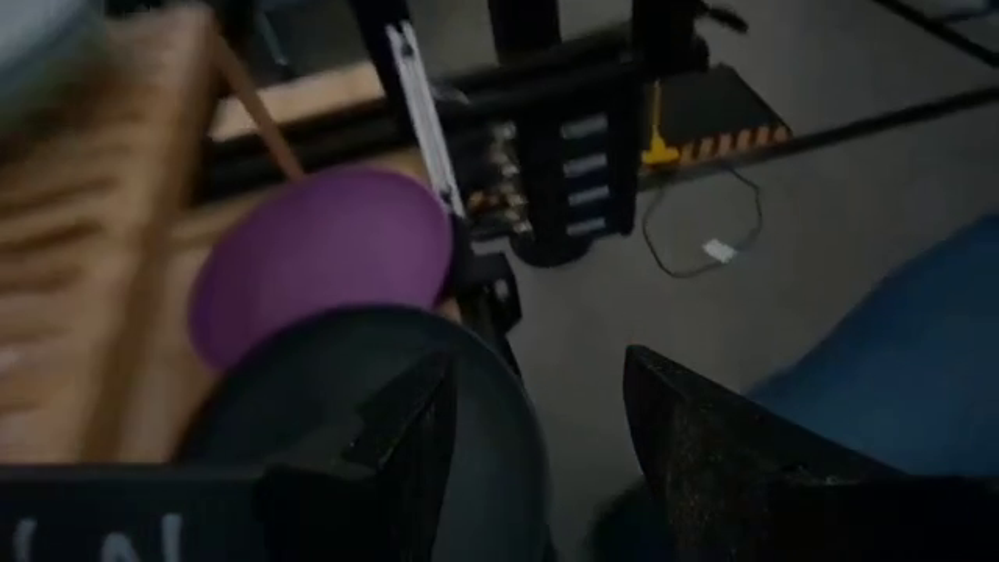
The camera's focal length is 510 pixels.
<question>The grey plate at pixel (331,359), the purple plate at pixel (341,244): which is nearer to the fingertips? Reply in plain English.</question>
<answer>Closest is the grey plate.</answer>
